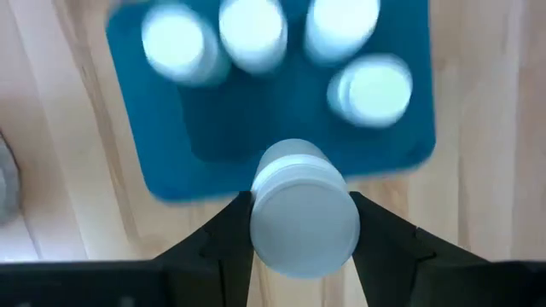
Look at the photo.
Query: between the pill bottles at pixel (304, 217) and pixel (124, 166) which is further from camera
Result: pixel (124, 166)
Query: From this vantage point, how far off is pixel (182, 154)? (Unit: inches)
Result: 9 inches
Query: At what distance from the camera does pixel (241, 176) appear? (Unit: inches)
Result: 9 inches
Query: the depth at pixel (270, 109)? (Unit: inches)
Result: 9 inches
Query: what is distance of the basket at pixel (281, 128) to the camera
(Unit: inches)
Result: 9 inches
